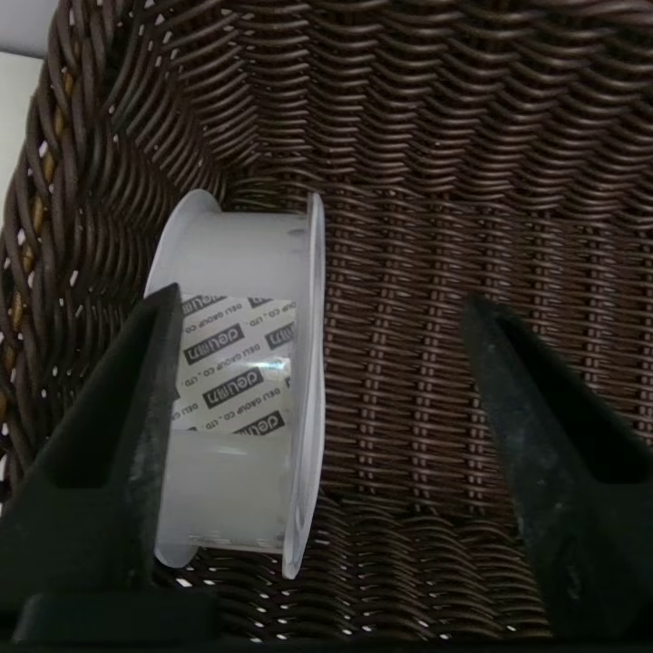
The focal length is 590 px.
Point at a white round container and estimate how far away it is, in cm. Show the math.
Position in the image: (241, 259)
Opposite edges: (235, 213), (235, 549)
Span in pixels = 549 - 213 = 336 px
Real span ≈ 8.3 cm
Distance from the camera = focal length * real span / span in pixels = 590 * 8.3 / 336 = 14.6 cm
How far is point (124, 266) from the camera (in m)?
0.19
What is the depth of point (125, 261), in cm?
18.5
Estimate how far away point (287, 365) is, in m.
0.13
